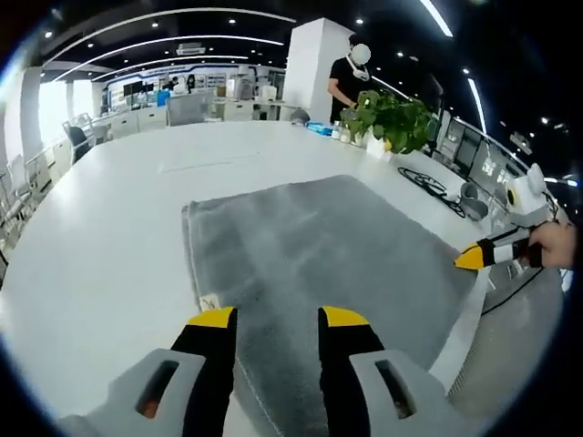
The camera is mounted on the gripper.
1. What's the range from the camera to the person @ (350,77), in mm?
About 1220 mm
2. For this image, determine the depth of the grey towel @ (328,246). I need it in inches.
About 9.7 in
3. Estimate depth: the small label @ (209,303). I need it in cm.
About 15.9 cm
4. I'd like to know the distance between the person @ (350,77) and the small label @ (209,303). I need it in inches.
About 70.1 in
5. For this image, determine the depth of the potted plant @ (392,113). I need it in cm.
About 55.4 cm
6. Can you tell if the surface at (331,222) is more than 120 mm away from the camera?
Yes
